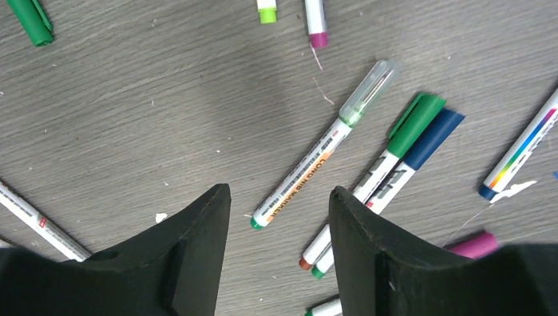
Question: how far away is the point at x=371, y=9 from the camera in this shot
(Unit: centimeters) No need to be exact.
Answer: 19 cm or so.

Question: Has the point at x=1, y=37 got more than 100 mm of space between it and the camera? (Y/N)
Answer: Y

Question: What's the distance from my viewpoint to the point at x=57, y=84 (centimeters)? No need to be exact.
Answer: It's roughly 22 cm from the lens.

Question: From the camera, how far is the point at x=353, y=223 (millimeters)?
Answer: Estimated at 99 mm.

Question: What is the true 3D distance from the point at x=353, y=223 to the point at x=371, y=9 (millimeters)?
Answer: Approximately 139 mm.

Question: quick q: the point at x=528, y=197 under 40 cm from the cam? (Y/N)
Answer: Y

